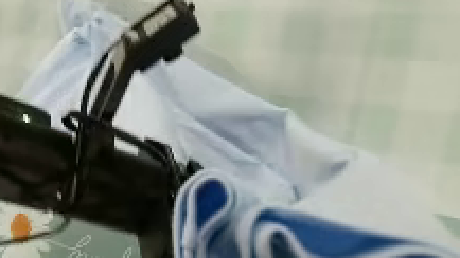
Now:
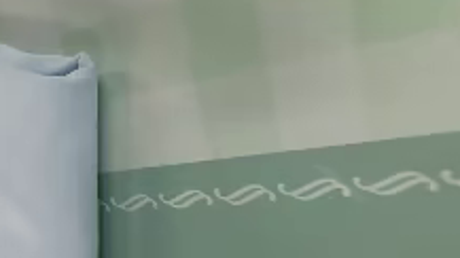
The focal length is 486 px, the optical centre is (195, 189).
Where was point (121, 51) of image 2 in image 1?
[294, 100]
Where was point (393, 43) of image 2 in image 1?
[454, 152]
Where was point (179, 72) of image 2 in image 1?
[325, 124]
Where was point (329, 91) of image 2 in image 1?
[410, 165]
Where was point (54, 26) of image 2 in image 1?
[257, 70]
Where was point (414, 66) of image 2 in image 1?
out of view
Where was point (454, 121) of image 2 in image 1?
out of view
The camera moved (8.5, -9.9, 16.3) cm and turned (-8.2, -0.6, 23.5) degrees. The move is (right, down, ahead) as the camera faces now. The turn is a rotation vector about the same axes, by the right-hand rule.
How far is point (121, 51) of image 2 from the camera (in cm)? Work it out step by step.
Match in image 1: (294, 100)
Lens distortion: small
Corrected for the turn = (294, 100) rotated by (8.2, 0.6, -23.5) degrees = (243, -8)
Shift in x = 243 − 121 = 122 px
Pixels from centre = 243 − 195 = 48 px
Depth = (focal length × move right − pixels from centre × move ahead) / shift = (486 × 8.5 − 48 × 16.3) / 122 = (4131 − 782.4) / 122 = 3348.6 / 122 = 27.4 cm
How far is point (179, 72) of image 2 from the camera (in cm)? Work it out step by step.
Match in image 1: (325, 124)
Lens distortion: small
Corrected for the turn = (325, 124) rotated by (8.2, 0.6, -23.5) degrees = (283, 3)
Shift in x = 283 − 179 = 104 px
Pixels from centre = 283 − 195 = 88 px
Depth = (focal length × move right − pixels from centre × move ahead) / shift = (486 × 8.5 − 88 × 16.3) / 104 = (4131 − 1434.4) / 104 = 2696.6 / 104 = 25.9 cm
